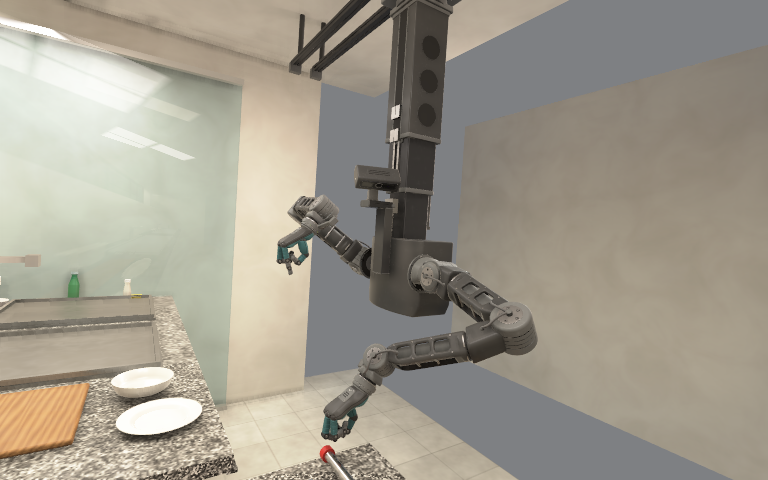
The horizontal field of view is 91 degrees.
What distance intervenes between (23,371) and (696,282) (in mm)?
3581

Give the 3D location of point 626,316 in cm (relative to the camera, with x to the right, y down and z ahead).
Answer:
(188.5, 59.5, 293.1)

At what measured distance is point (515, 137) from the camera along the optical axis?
3.870 meters

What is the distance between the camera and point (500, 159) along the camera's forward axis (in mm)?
4022

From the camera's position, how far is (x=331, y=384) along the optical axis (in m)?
3.431

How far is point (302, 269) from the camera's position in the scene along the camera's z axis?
320.9 centimetres

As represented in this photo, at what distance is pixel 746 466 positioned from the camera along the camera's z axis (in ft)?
7.640

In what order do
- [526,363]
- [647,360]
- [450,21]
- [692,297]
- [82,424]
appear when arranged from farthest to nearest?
[526,363]
[647,360]
[692,297]
[450,21]
[82,424]

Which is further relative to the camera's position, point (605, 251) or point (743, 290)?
point (605, 251)

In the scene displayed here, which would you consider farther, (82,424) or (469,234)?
(469,234)

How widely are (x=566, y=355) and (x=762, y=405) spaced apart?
1247mm

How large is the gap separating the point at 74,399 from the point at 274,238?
204.8 centimetres

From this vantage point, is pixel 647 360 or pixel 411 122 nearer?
pixel 411 122

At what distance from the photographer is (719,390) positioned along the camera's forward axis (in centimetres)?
245.0

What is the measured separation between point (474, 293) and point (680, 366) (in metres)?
2.542

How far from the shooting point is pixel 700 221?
2566 millimetres

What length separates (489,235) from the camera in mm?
4108

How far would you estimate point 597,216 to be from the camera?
3.146 meters

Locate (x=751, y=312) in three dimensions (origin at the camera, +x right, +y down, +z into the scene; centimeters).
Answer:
(227.8, 44.9, 233.6)

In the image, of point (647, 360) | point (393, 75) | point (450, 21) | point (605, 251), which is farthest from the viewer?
point (605, 251)

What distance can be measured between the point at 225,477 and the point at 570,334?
2.833 m

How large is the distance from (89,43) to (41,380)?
2109mm

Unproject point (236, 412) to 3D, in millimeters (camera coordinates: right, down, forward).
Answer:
(-1105, 1292, 2823)
